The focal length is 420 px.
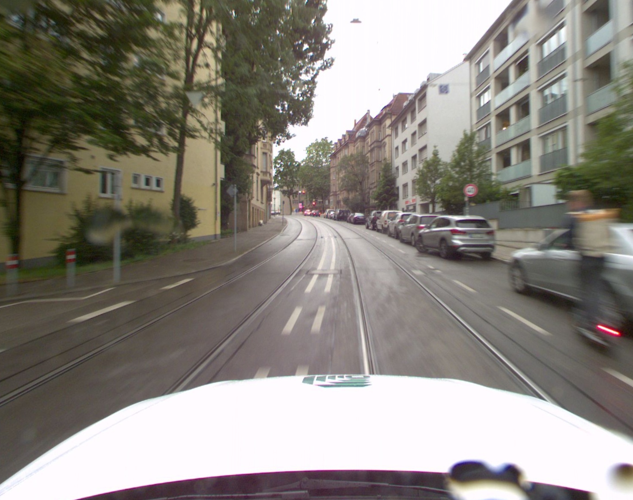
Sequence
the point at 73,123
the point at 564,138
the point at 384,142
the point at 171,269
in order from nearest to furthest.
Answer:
1. the point at 171,269
2. the point at 73,123
3. the point at 564,138
4. the point at 384,142

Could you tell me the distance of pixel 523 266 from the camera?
8.18m

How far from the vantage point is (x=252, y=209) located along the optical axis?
141 feet

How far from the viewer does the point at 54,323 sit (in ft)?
21.8

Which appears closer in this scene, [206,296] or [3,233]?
[206,296]

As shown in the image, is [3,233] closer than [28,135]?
No

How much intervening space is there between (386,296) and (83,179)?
15.2 meters

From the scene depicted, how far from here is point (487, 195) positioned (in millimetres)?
26103

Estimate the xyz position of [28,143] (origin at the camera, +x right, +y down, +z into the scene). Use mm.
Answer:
(-9036, -3332, 13184)

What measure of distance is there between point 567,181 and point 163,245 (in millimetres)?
16674

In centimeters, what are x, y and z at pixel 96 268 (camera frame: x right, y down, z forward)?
(-696, 53, 1353)

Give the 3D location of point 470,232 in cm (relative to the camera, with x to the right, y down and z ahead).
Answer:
(544, -62, 1444)

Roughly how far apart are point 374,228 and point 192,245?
20.9 meters

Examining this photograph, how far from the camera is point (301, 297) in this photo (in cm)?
801

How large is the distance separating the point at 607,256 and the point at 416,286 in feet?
14.6

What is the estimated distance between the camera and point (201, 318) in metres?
6.65

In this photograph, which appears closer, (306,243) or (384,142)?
(306,243)

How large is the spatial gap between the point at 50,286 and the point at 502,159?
28881mm

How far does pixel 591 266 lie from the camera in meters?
4.82

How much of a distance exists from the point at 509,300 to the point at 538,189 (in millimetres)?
15087

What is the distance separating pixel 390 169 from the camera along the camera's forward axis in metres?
58.9

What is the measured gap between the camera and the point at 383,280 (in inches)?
393

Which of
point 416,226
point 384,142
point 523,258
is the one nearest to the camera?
point 523,258
